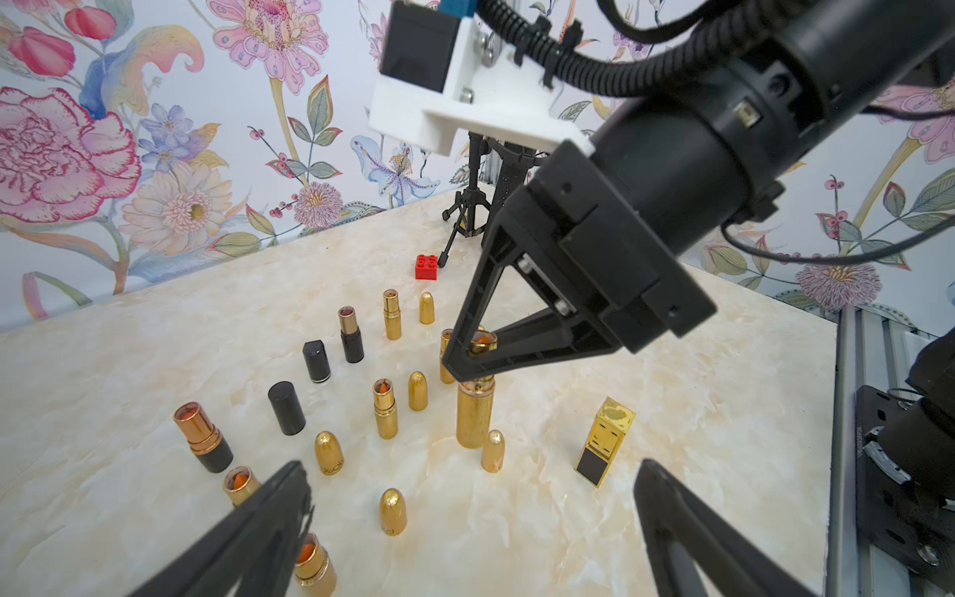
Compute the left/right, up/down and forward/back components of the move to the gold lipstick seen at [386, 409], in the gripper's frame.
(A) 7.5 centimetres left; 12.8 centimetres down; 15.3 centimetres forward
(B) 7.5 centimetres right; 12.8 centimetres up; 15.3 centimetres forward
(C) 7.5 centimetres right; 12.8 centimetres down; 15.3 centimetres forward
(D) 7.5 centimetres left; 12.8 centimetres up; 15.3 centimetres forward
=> A
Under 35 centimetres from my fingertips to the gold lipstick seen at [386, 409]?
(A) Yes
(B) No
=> A
